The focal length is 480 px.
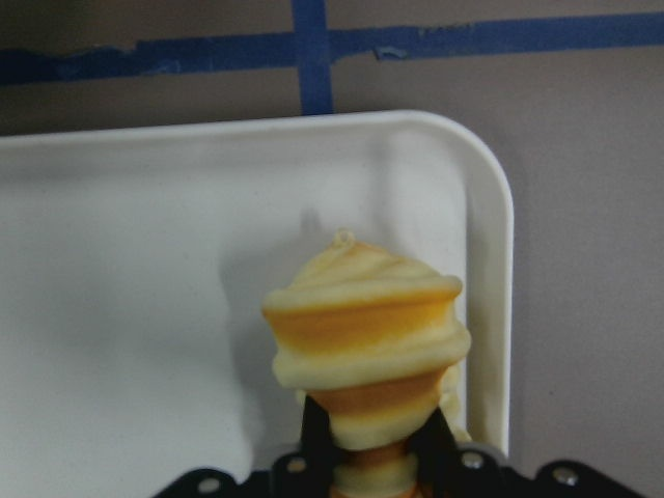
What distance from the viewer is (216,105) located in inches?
5.80

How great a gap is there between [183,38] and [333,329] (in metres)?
0.096

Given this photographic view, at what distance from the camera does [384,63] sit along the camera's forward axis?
5.82 inches

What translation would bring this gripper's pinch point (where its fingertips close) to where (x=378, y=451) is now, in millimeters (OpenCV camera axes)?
(0, -5, -34)

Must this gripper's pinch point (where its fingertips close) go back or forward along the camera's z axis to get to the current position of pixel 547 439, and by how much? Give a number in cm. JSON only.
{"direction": "forward", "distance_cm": 2.1}

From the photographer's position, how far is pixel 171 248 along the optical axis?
0.155 m

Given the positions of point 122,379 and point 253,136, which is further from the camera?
point 122,379

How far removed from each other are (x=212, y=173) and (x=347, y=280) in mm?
56

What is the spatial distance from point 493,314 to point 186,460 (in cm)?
11.9

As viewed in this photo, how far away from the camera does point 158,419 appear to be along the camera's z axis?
16.8 cm

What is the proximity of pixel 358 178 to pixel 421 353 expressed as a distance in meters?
0.059

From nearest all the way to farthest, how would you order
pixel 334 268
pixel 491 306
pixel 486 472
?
pixel 486 472
pixel 334 268
pixel 491 306

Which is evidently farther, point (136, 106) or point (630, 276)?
point (630, 276)

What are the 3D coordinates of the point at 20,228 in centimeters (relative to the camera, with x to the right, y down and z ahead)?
(-9.8, -0.6, 15.0)

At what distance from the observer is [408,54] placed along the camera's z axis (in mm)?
148

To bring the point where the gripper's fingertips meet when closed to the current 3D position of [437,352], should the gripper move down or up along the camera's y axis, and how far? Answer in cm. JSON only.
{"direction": "up", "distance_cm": 3.1}

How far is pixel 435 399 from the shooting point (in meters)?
0.131

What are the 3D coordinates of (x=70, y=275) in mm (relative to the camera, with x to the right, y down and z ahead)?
(-85, 8, 155)

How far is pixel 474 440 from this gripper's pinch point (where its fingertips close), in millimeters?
47

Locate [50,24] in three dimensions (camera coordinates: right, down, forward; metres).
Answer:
(-0.082, -0.065, 0.138)

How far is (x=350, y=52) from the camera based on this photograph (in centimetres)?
14.6

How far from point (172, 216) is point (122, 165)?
0.83 inches

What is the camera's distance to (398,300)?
0.123 metres

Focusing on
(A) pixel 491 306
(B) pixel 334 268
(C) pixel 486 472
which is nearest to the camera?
(C) pixel 486 472

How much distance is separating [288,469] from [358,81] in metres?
0.110

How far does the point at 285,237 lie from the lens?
0.156 metres

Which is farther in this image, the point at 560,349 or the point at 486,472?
the point at 560,349
